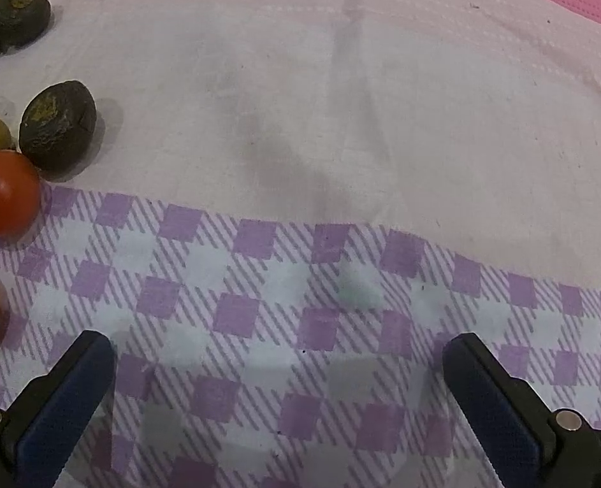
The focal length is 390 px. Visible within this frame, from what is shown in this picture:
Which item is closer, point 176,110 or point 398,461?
point 398,461

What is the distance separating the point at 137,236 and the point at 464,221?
0.114 meters

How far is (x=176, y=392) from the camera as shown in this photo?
107 mm

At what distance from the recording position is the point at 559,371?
11.4 cm

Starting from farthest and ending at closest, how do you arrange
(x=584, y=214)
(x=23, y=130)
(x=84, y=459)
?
(x=584, y=214)
(x=23, y=130)
(x=84, y=459)

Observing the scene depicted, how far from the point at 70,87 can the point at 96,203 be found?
0.048 m

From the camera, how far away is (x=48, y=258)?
0.392ft

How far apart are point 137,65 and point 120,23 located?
1.77 inches

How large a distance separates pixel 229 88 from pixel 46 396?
0.433 ft

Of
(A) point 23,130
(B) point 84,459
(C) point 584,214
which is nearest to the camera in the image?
(B) point 84,459

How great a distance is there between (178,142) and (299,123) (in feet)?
0.153

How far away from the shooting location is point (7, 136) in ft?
0.420

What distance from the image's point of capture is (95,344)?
0.095 meters

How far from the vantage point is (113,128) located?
14.3 cm

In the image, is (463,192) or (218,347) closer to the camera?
(218,347)

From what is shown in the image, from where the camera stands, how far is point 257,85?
0.502ft

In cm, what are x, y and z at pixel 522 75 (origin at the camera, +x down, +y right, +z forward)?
(-8.7, 11.9, 17.1)

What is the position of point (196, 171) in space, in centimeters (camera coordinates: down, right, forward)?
(-2.6, -3.7, 13.6)

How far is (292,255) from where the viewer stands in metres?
0.125

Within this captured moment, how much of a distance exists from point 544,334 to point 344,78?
12.9cm

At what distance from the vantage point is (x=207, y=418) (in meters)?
0.104

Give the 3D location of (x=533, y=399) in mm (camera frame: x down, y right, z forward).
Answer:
(36, 53, 73)
